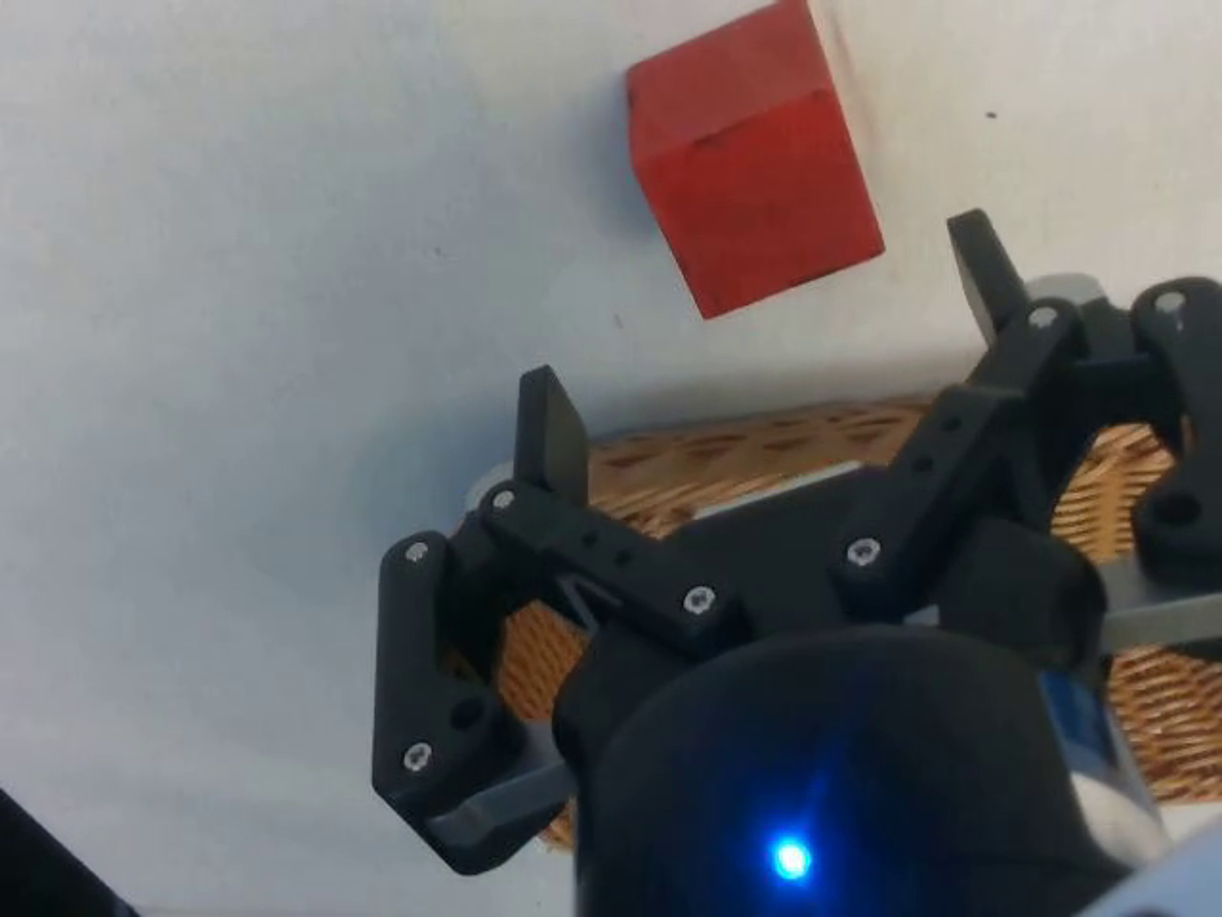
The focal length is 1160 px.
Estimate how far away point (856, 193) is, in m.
0.27
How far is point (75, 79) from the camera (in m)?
0.30
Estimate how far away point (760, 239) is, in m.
0.28
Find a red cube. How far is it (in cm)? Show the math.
Position in the image: (745, 161)
Opposite edges: (701, 36), (795, 285)
Size in pixels = sqrt((795 - 701)^2 + (285 - 36)^2) = 266 px
True size ≈ 6.7 cm
Depth = focal length * true size / size in pixels = 1160 * 6.7 / 266 = 29.2 cm
